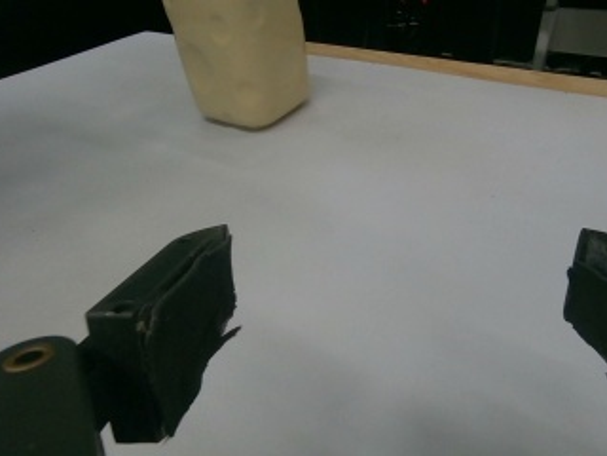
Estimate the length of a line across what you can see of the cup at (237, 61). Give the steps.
Actual size: about 10.0 cm
Edges: (183, 68), (305, 54)
Apparent size = sqrt((305 - 183)^2 + (68 - 54)^2) = 123 px
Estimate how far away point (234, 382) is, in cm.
17.3
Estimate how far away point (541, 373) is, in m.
0.168
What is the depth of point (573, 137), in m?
0.308
